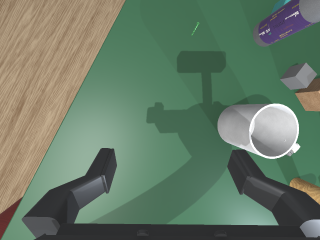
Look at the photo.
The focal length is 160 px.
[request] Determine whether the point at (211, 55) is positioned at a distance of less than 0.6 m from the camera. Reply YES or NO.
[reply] YES.
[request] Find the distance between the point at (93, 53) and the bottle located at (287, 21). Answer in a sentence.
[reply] Going straight from the point at (93, 53) to the bottle located at (287, 21) covers 1.179 m.
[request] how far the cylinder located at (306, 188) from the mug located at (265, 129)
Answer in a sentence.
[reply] In the real scene, the cylinder located at (306, 188) and the mug located at (265, 129) are separated by 0.154 m, point to point.
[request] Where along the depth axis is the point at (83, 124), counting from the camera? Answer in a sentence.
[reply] Measured from the camera, the point at (83, 124) is 0.289 m away.
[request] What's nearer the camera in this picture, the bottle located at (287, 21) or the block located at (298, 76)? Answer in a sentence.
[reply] When the bottle located at (287, 21) and the block located at (298, 76) are compared by distance to the camera, the closer is the bottle.
